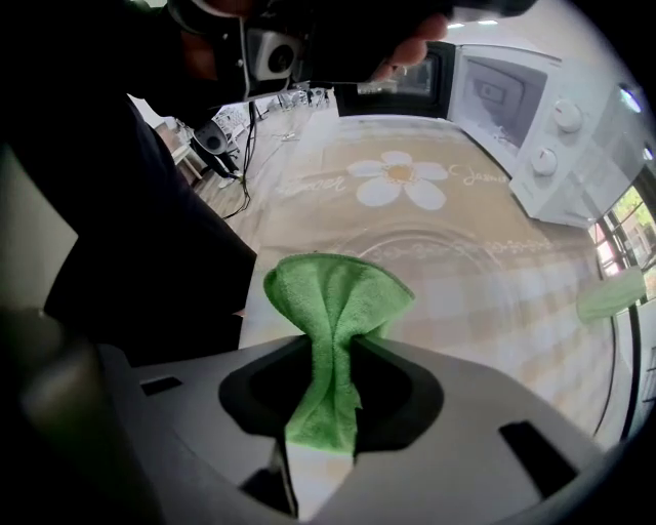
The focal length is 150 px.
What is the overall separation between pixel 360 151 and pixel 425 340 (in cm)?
35.1

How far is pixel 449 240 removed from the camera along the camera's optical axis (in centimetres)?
16.3

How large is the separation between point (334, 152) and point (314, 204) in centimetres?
17.1

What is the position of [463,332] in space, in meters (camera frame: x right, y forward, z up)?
(0.133, 0.118, -0.072)

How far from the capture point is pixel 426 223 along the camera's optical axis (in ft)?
0.593

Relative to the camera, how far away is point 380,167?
249 millimetres

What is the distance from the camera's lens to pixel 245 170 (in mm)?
1987

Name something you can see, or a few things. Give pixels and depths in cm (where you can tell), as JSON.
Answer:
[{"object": "table", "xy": [466, 205], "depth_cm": 18.2}, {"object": "glass plate", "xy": [482, 269]}]

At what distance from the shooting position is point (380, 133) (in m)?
0.318

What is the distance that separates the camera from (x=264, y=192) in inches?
61.71

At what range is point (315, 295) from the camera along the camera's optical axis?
11.0 cm

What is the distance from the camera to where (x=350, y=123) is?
37.9cm

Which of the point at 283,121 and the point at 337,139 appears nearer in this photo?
the point at 337,139

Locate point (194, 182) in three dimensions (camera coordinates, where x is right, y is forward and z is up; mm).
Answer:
(-2802, 2376, 1620)

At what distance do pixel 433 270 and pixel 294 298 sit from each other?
0.147 metres

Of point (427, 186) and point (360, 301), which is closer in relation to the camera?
point (360, 301)

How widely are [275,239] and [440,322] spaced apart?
0.227 meters

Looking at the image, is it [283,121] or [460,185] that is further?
[283,121]
